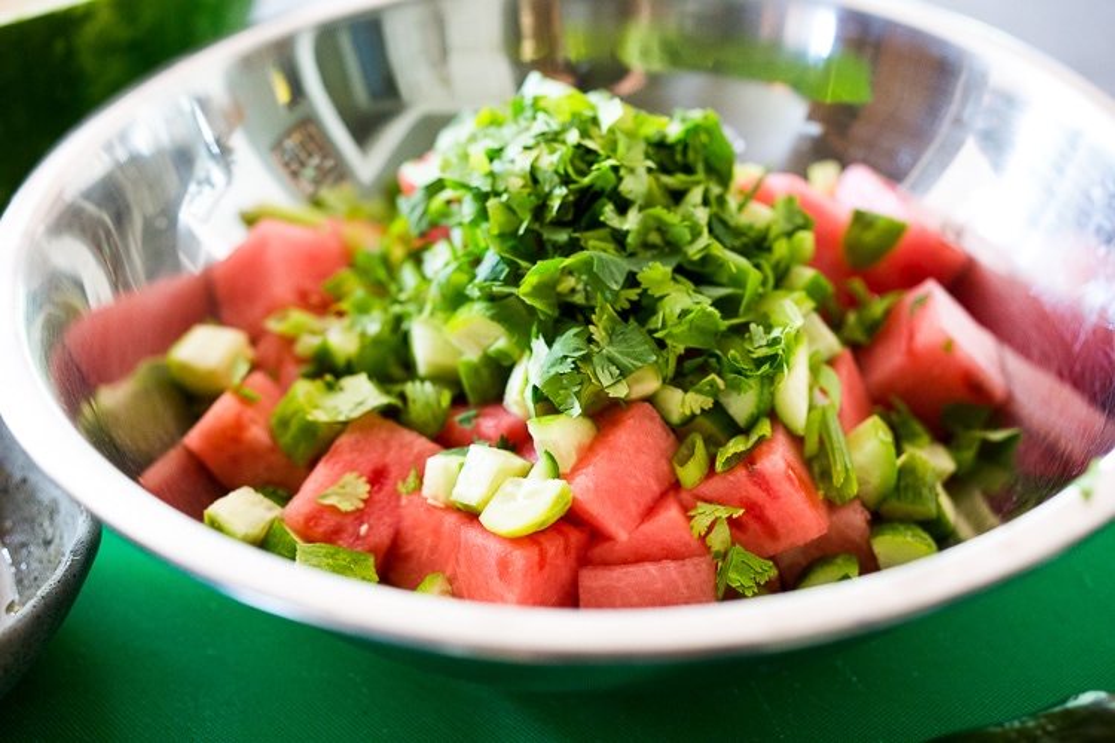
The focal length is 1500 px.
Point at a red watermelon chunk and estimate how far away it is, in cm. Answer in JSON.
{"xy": [381, 476], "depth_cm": 36.6}
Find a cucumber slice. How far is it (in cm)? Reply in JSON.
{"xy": [873, 459], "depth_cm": 36.1}
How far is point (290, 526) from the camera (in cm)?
35.7
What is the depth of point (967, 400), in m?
0.392
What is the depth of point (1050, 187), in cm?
40.4
